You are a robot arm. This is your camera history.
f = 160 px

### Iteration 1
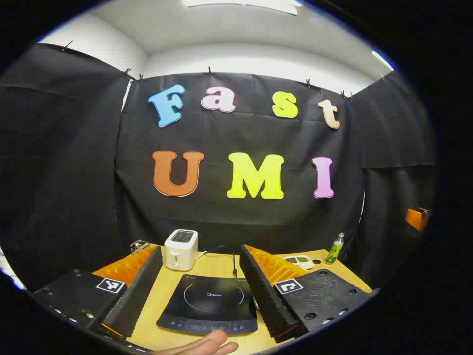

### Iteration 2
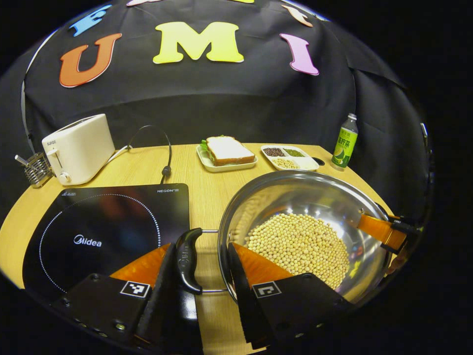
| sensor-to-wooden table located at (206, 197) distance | 293 mm |
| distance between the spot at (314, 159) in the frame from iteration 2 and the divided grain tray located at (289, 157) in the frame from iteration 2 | 118 mm |
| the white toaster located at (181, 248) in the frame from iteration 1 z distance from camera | 528 mm |
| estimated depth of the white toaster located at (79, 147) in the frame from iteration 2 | 210 mm |
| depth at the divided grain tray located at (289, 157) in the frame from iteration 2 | 458 mm |
